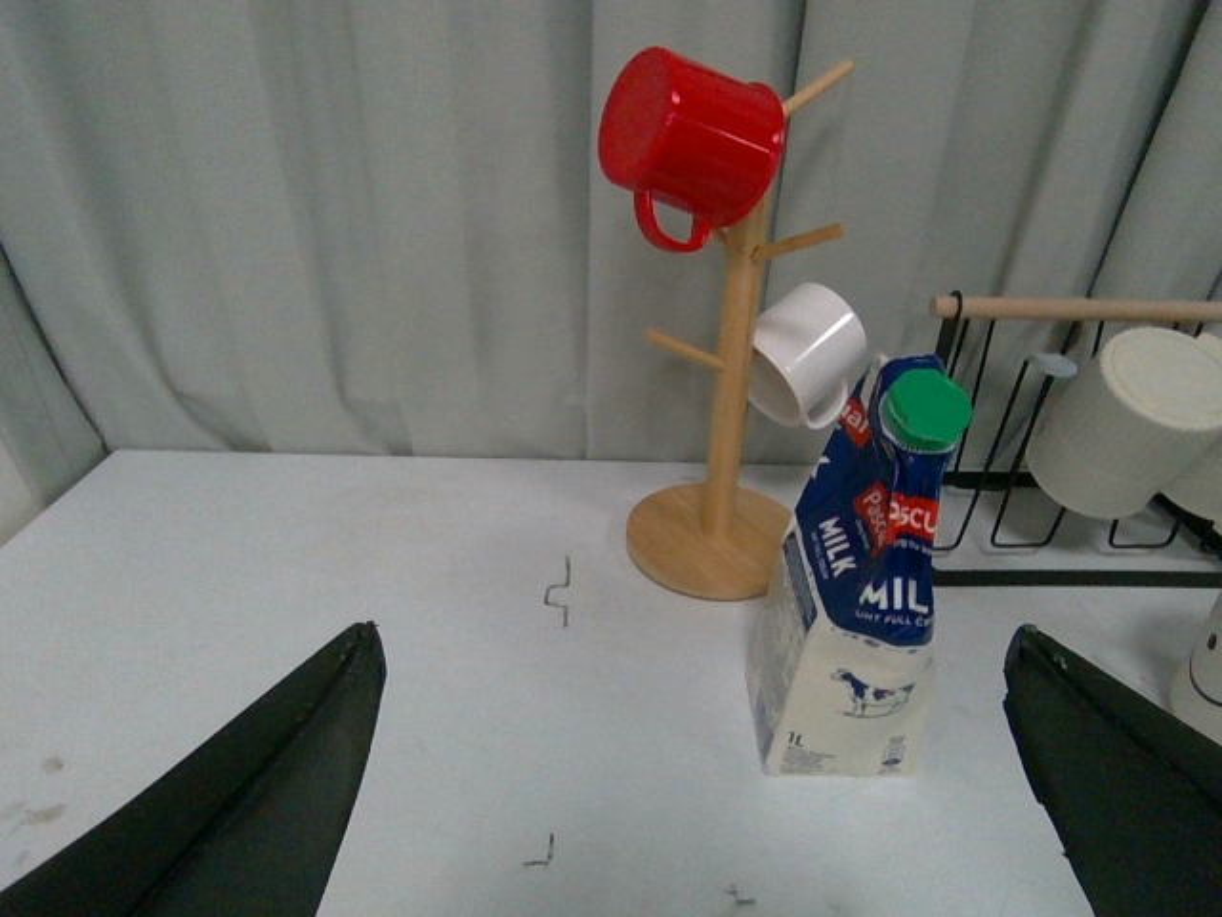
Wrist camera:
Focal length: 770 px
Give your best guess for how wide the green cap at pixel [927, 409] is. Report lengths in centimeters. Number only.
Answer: 3
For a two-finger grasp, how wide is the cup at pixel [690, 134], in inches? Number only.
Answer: 4
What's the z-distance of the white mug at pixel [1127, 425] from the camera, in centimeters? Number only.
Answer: 42
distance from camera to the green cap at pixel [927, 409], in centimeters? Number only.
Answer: 28
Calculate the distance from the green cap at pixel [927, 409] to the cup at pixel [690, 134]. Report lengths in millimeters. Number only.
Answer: 168
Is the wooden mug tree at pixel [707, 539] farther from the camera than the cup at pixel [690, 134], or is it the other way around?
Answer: wooden mug tree
